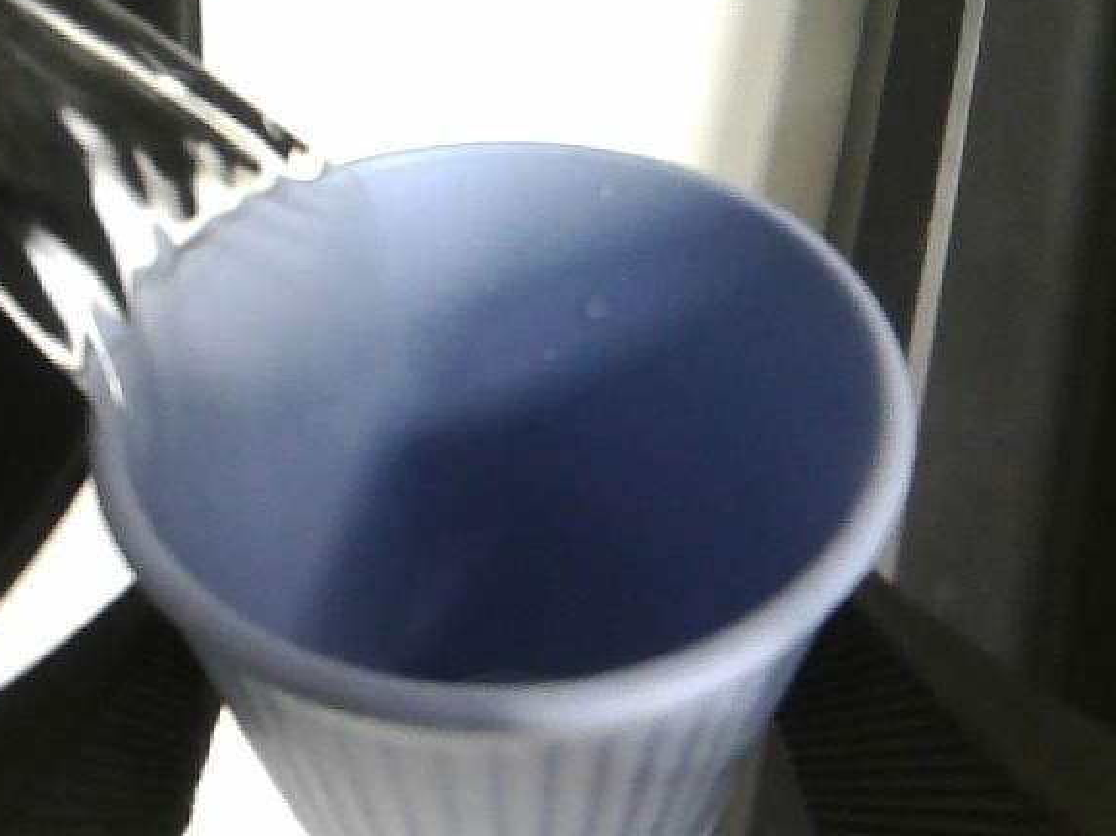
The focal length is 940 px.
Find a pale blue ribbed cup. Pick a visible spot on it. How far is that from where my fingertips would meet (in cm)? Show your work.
Where the fingertips would meet: pixel (511, 609), depth ~ 11.7 cm
Pale blue ribbed cup: pixel (518, 491), depth ~ 14.5 cm
Ahead = object depth - fingertip depth = 14.5 - 11.7 = 2.8 cm
Right of the fingertips ~ 0.1 cm
Down from the fingertips ~ -1.0 cm
Straight-line distance = sqrt(ahead**2 + right**2 + down**2) = sqrt(2.8**2 + 0.1**2 + (-1.0)**2) = 3.0 cm
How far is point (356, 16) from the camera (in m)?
0.415
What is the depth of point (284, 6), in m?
0.417
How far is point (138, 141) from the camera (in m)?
0.149
